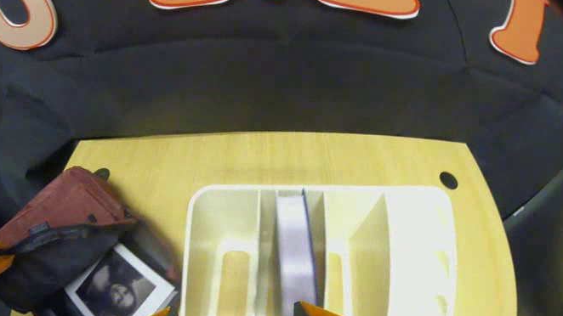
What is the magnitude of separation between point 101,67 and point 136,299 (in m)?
0.429

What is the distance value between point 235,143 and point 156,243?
1.045 ft

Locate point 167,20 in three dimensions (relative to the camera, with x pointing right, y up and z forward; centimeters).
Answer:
(-14.1, 22.4, 31.0)

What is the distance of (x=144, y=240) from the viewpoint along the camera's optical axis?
377mm

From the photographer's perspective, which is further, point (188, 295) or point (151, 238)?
point (151, 238)

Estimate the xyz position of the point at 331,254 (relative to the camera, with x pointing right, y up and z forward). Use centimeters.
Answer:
(9.3, -18.5, 44.4)

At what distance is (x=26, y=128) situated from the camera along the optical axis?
1.446 ft

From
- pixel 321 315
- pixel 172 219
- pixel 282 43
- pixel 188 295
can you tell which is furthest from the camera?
pixel 172 219

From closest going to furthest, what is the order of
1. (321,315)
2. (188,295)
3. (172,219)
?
(321,315), (188,295), (172,219)

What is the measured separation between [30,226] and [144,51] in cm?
41.2

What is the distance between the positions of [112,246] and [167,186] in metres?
0.202

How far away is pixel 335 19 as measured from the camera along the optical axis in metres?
0.331

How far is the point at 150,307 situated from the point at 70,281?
150 mm

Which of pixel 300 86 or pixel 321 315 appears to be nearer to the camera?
pixel 321 315

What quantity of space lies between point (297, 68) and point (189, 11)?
0.191 meters

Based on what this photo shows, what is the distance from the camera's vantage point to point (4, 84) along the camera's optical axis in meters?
0.313

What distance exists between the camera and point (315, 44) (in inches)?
14.68

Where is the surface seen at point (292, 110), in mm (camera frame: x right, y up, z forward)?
(23, 104, 516)

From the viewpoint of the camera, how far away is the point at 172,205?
0.494 metres

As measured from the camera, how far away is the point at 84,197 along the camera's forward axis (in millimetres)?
375

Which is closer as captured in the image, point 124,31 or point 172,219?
point 124,31

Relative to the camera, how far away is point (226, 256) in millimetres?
425

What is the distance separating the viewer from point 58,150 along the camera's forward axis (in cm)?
52.2
